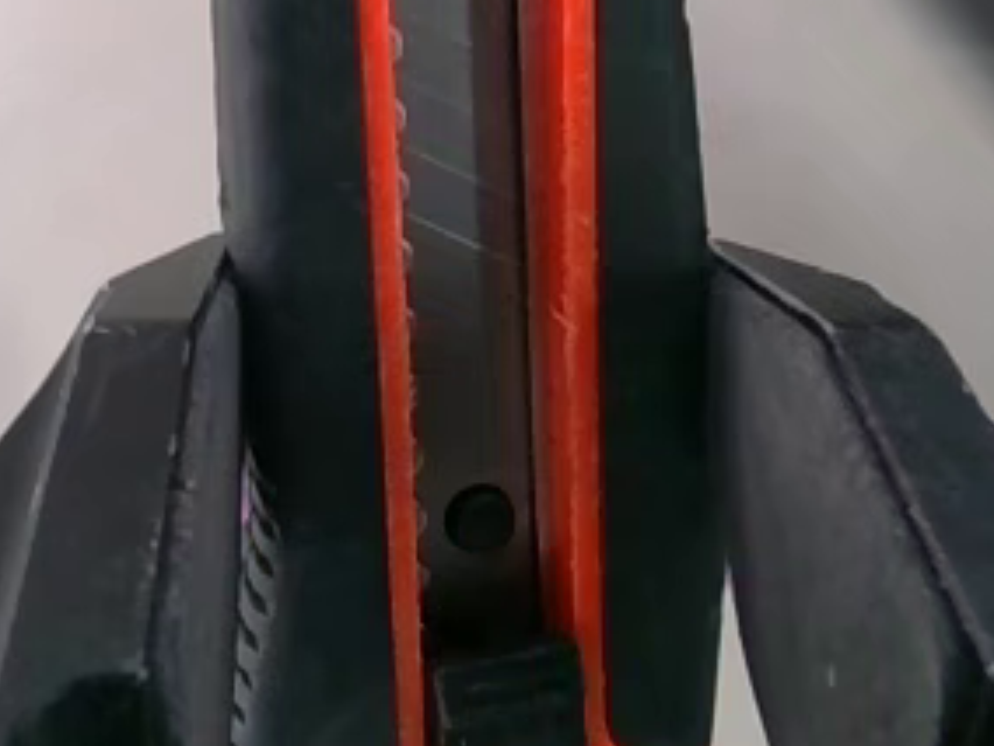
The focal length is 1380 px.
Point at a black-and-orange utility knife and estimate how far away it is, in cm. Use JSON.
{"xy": [449, 19], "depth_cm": 9.6}
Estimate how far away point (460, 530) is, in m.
0.097
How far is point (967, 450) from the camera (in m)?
0.068
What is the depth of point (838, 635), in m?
0.070
